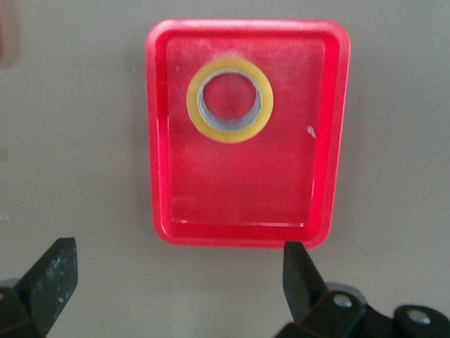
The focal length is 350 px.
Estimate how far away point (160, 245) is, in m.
0.577
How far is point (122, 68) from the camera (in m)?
0.502
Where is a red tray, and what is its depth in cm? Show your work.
Location: (255, 187)
Endpoints: (245, 246), (248, 21)
Span in pixels = √((248 − 245)² + (246 − 21)²) = 225 px
Physical span ≈ 32.8 cm
Depth = focal length × physical span / span in pixels = 350 × 32.8 / 225 = 51.0 cm
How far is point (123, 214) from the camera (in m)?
0.565
